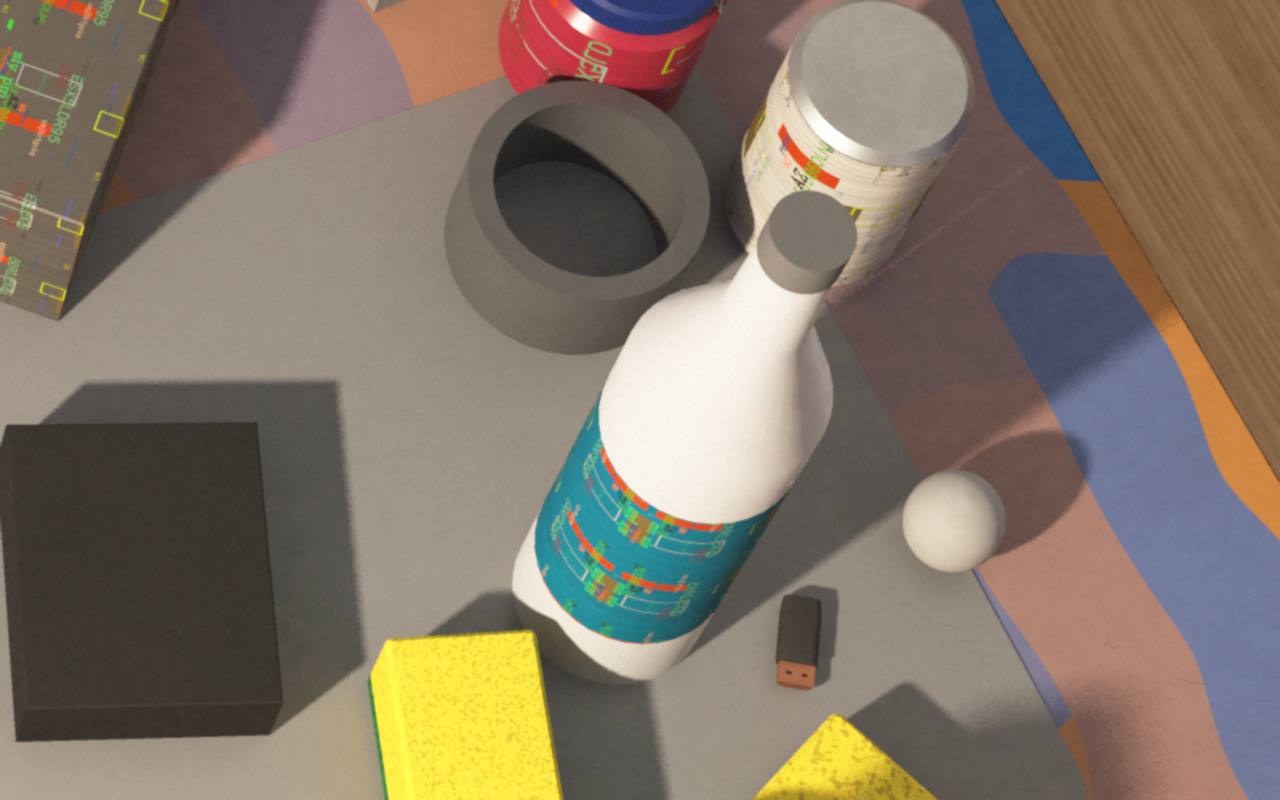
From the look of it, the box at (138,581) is 5.8 feet from the camera.
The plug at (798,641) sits 6.1 feet from the camera.
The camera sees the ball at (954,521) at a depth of 6.1 feet.
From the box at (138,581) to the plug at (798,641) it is 0.8 feet.
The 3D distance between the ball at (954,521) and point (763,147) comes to 0.5 feet.
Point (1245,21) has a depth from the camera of 9.6 feet.
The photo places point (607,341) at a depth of 6.2 feet.
